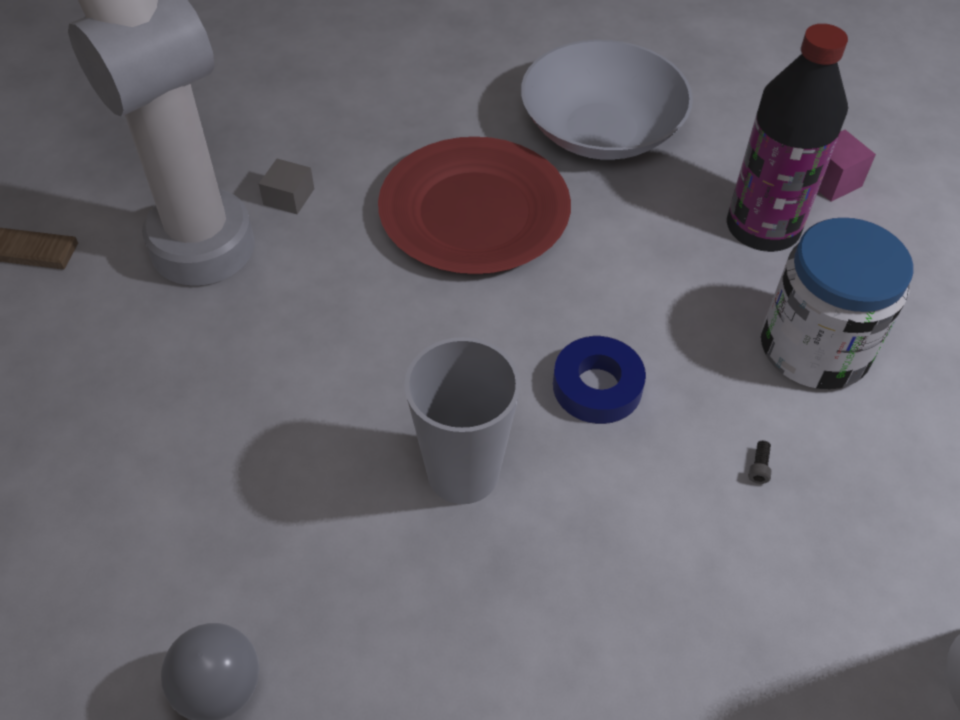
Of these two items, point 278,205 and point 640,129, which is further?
point 640,129

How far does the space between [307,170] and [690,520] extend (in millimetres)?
435

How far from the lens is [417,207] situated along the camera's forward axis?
0.87 meters

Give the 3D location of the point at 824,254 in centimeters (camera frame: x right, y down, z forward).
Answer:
(24.0, -7.4, 70.5)

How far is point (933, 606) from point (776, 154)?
0.34 m

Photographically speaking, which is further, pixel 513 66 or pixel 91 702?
pixel 513 66

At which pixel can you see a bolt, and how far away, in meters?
(761, 464), 0.708 meters

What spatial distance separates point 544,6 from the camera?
3.462 feet

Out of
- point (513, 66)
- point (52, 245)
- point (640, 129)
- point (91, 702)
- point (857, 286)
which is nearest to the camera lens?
point (91, 702)

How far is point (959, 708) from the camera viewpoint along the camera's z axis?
622 mm

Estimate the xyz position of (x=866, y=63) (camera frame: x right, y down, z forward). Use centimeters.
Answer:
(38.3, -29.4, 100.3)

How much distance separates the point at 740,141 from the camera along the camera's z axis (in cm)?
93.3

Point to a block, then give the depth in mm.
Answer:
[286, 186], 856 mm

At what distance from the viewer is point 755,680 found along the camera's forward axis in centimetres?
63.3

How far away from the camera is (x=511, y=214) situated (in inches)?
34.18

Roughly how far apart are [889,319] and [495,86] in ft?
1.48

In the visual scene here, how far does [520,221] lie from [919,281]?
0.33 metres

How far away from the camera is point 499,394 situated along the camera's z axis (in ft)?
2.20

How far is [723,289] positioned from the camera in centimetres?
82.5
